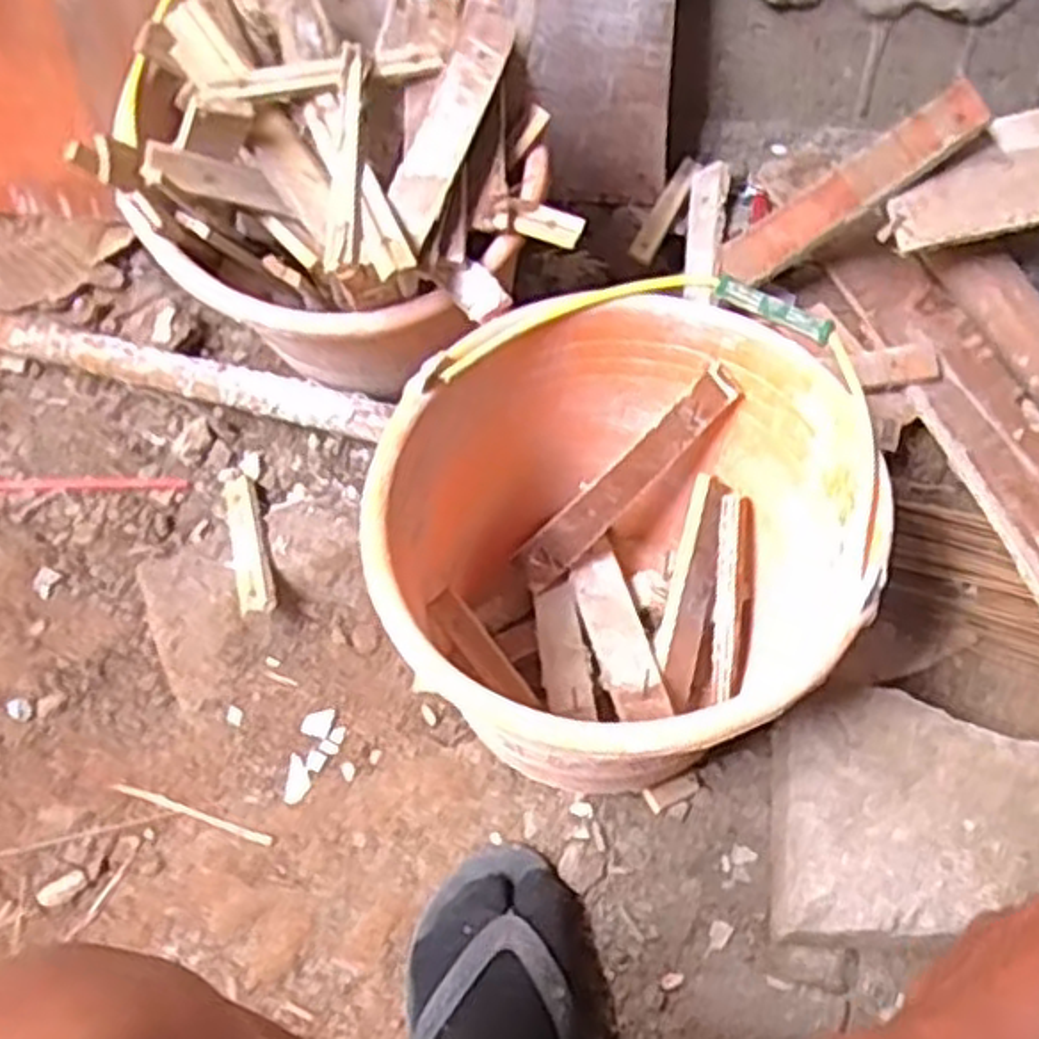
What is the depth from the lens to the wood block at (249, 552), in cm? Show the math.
Opposite edges: (235, 474), (262, 614)
Physical size parallel to the image plane ≈ 10.8 cm
Size in pixels = √((262 - 235)² + (614 - 474)²) = 143 px
Focal length ≈ 1050 px
Depth = focal length × physical size / size in pixels = 1050 × 10.8 / 143 = 79.3 cm
